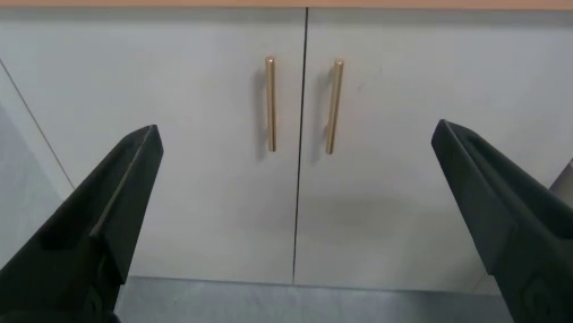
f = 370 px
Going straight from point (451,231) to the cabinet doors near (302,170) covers 13.1 in.
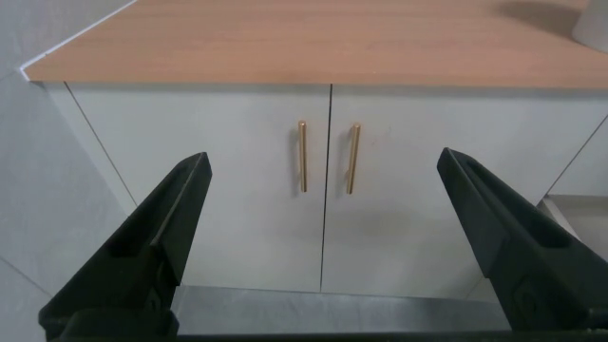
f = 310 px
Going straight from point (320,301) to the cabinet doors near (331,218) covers 17.2 in.
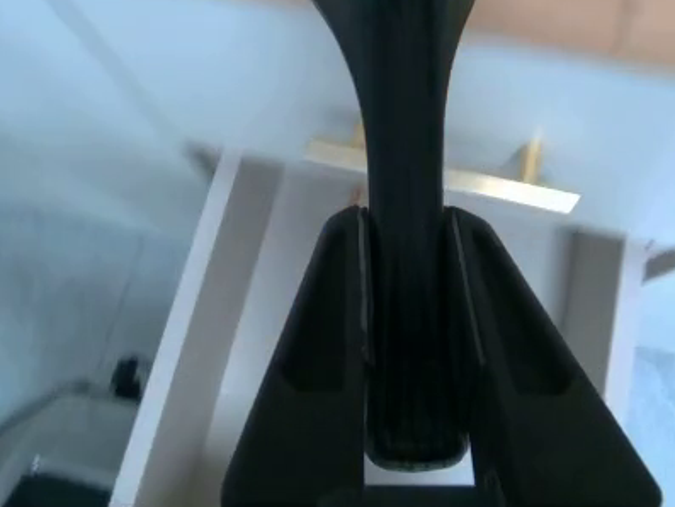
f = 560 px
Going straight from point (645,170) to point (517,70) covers 4.9 in.
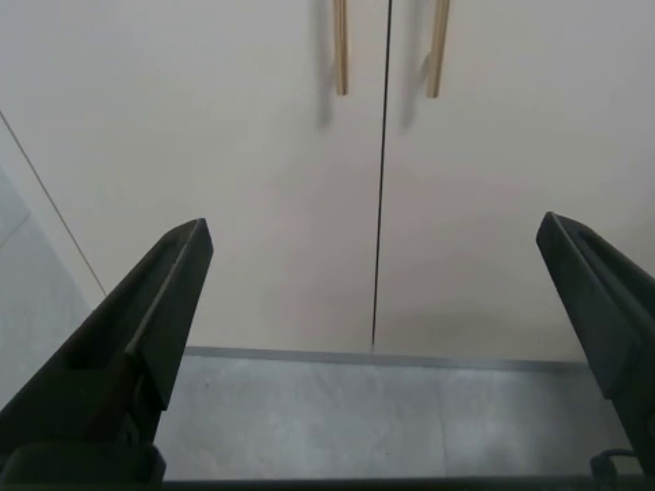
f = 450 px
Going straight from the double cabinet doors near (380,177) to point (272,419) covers 18.9 in.
